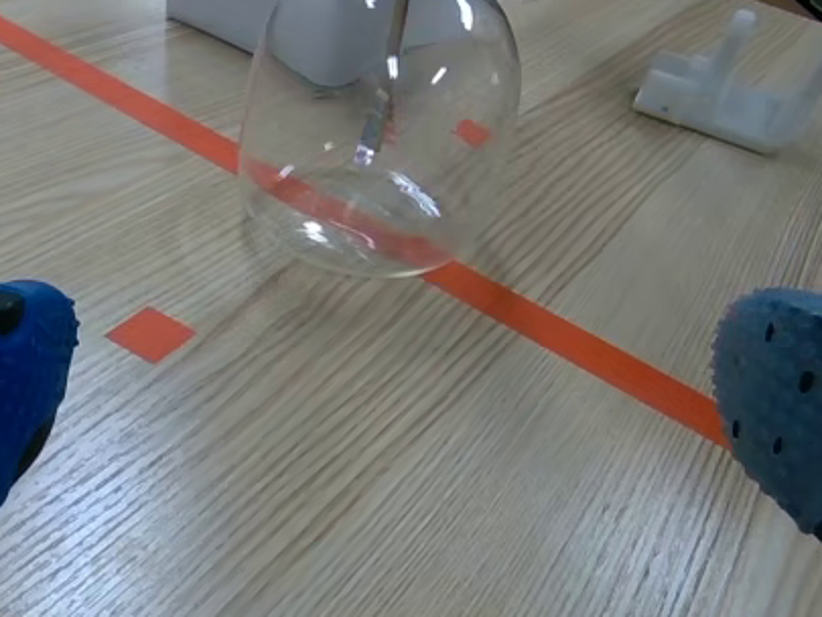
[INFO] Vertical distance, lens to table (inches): 6.7
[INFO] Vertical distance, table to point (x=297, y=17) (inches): 3.2
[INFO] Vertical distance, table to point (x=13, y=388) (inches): 3.8
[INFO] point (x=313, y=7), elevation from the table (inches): 3.4
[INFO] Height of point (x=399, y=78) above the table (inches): 3.0
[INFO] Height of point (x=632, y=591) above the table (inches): 0.0
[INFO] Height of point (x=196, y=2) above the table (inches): 0.6
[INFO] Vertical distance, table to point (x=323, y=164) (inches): 1.8
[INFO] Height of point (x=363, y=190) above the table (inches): 1.7
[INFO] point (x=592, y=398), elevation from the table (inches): 0.0
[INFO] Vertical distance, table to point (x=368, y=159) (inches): 2.0
